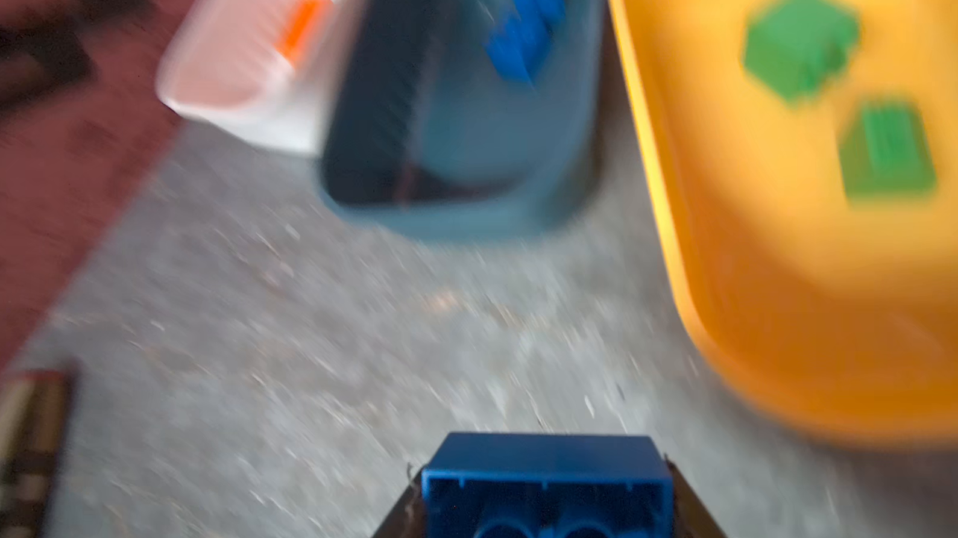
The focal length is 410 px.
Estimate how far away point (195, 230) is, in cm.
36.4
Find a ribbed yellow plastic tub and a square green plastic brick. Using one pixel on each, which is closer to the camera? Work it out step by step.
Ribbed yellow plastic tub: pixel (902, 320), depth ~ 17.1 cm
Square green plastic brick: pixel (805, 32), depth ~ 19.2 cm
Comparison: 17.1 < 19.2
Closer to the camera: ribbed yellow plastic tub
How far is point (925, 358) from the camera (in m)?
0.16
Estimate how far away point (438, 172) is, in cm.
28.5
